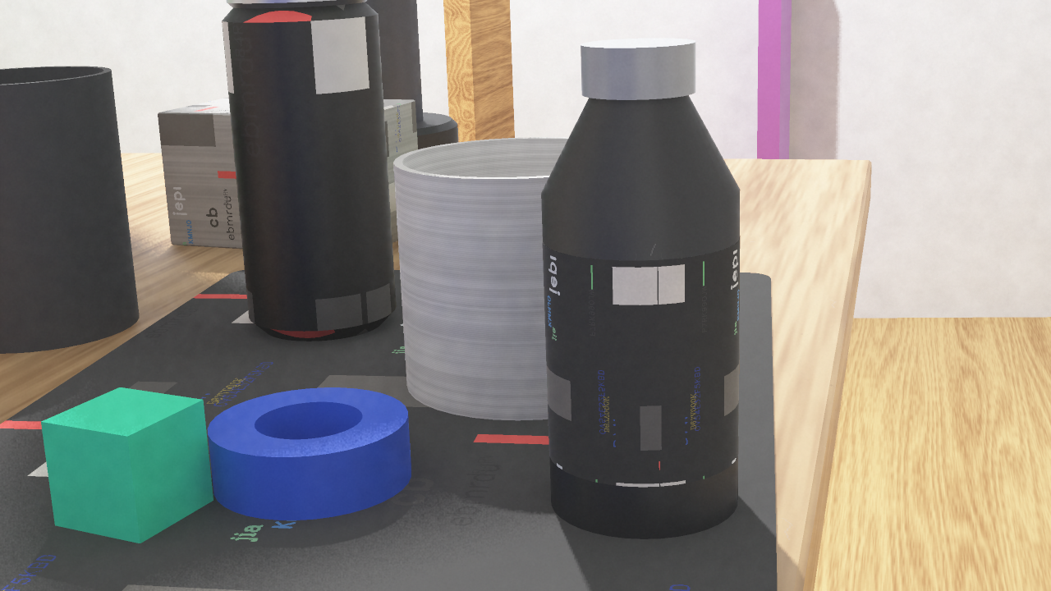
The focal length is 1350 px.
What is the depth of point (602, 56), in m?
0.342
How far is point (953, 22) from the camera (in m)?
3.096
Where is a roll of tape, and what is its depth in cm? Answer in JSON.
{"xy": [311, 465], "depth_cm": 37.5}
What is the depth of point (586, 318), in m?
0.349
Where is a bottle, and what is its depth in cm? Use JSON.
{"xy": [641, 302], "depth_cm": 34.3}
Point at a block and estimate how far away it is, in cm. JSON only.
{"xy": [128, 463], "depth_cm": 36.2}
